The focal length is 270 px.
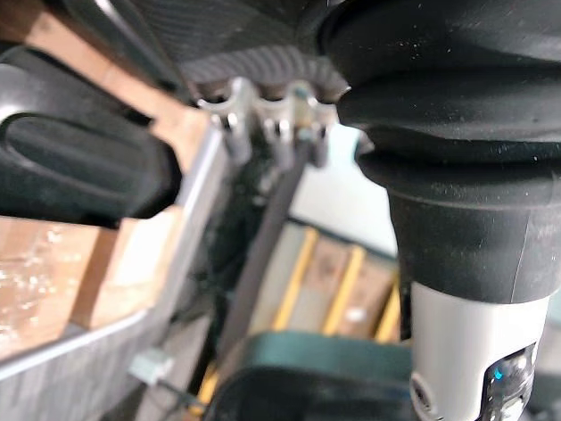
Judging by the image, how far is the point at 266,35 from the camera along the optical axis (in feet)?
0.26

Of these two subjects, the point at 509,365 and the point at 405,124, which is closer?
the point at 405,124

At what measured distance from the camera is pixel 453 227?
6.7 centimetres

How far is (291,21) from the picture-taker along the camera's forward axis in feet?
0.24

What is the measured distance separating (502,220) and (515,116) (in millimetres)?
25

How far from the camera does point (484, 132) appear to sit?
5.1 cm

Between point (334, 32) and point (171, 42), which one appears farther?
point (171, 42)

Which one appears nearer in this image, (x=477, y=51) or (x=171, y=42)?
(x=477, y=51)

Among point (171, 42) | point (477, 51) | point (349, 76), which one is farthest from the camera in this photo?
point (171, 42)

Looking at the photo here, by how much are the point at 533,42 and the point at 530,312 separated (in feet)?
0.22

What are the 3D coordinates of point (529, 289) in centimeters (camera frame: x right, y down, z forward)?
(6.4, 2.0, 6.6)

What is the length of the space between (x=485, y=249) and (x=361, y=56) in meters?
0.06

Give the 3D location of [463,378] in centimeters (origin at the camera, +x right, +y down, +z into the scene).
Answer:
(5.8, 5.3, 8.2)

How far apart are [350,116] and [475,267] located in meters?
0.05

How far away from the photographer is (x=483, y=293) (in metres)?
0.07

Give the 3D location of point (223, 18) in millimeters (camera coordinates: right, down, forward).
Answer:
(-16, -56, 81)

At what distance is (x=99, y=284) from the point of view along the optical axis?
0.45 meters

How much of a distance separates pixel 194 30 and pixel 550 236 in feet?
0.37

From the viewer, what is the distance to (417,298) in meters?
0.09

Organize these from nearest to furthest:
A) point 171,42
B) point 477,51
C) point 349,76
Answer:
point 477,51 < point 349,76 < point 171,42

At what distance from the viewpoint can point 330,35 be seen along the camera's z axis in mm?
66

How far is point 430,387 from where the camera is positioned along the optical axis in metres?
0.09
